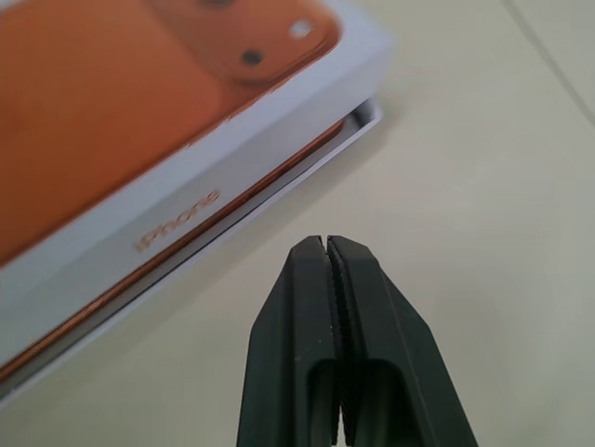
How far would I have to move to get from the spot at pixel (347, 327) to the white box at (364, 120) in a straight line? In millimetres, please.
129 mm
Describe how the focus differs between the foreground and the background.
The foreground is fairly sharp, while the background is noticeably blurred.
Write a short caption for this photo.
Dark gripper near a partly open iPhone box
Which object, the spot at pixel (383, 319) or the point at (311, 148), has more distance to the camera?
the point at (311, 148)
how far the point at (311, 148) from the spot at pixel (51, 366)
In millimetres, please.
134 mm
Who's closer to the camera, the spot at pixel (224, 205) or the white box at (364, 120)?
the spot at pixel (224, 205)
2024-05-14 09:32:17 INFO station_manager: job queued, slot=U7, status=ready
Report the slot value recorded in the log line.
The slot recorded in the log line is U7.
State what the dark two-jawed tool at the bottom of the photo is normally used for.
It is normally used for gripping and picking up objects.
